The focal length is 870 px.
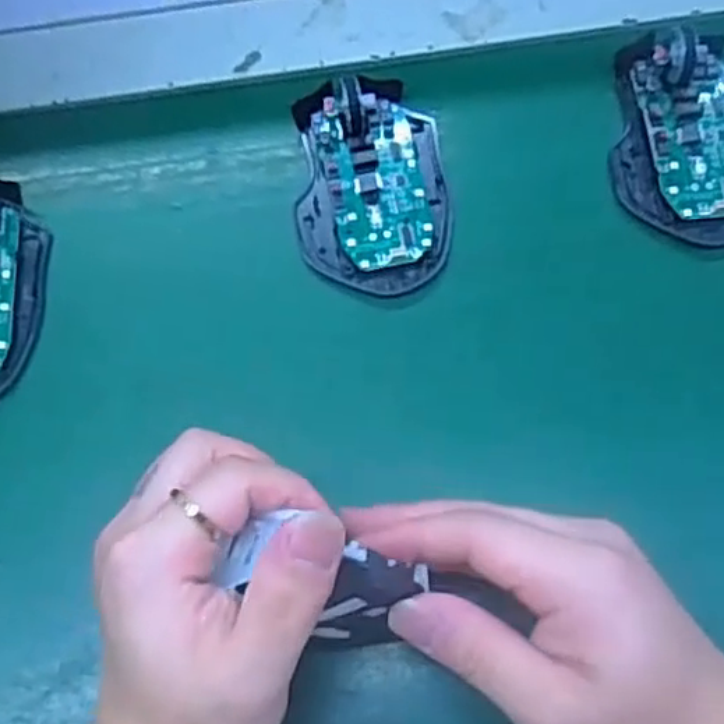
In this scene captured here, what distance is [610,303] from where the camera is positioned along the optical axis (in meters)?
0.411

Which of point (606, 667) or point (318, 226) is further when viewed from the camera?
point (318, 226)

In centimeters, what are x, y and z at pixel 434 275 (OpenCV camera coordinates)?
(3.5, -4.1, 42.1)

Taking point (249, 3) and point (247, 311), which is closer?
point (247, 311)

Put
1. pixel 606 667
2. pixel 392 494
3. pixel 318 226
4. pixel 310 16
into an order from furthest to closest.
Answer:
1. pixel 310 16
2. pixel 318 226
3. pixel 392 494
4. pixel 606 667

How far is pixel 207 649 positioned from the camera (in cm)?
26.3

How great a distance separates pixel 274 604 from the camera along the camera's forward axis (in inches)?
9.93

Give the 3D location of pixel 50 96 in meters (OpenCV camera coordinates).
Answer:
(-0.165, -0.140, 0.472)

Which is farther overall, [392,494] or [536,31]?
[536,31]

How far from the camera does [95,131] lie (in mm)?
461

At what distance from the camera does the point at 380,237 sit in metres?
0.422

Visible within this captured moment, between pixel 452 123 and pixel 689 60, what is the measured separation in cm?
11.7

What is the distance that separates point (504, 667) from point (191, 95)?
1.090 ft

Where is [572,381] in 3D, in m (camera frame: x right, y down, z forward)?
(0.097, 0.009, 0.400)

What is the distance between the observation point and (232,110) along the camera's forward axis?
0.463 m

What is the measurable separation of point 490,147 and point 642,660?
0.266 metres

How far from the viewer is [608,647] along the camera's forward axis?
0.897 ft

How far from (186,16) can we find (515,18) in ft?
0.580

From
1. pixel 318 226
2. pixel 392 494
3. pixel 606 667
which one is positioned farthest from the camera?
pixel 318 226

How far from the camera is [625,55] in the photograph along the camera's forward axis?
44.6 centimetres

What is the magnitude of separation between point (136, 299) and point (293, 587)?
0.216 m

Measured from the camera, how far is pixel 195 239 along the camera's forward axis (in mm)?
437

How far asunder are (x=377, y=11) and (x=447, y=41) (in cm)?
4.1
